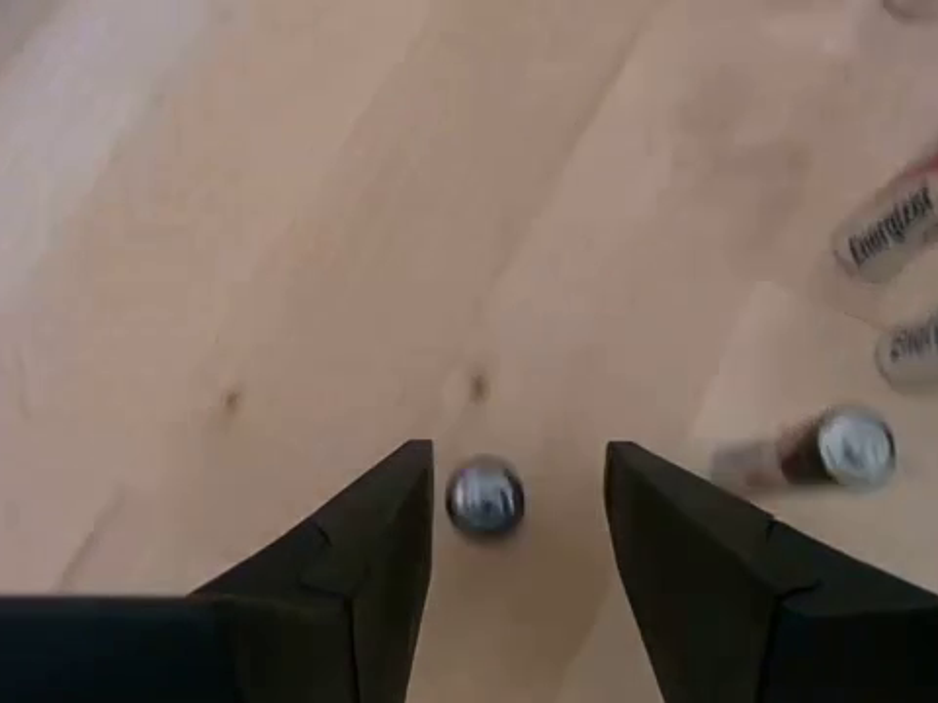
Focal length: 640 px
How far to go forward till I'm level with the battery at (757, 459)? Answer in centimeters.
1 centimeter
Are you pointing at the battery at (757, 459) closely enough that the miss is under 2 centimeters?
no
